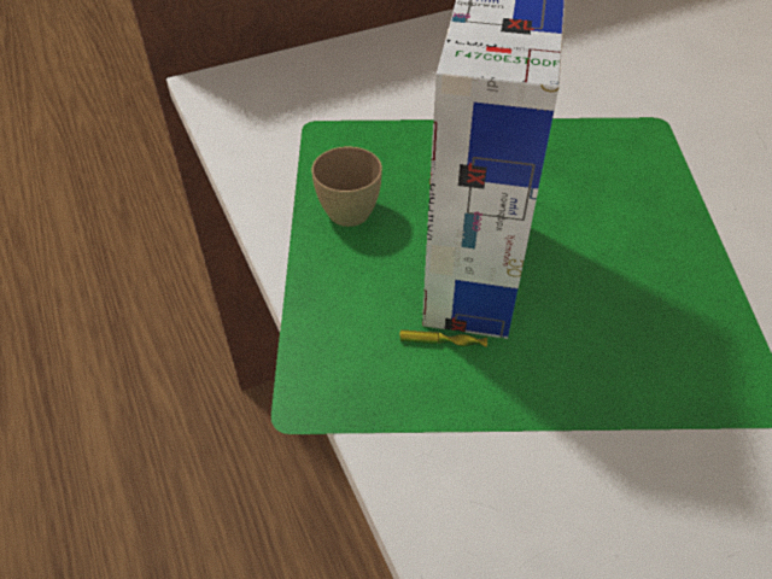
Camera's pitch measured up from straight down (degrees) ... 41
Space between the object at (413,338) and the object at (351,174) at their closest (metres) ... 0.137
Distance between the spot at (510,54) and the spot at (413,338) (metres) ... 0.259
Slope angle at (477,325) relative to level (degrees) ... 90
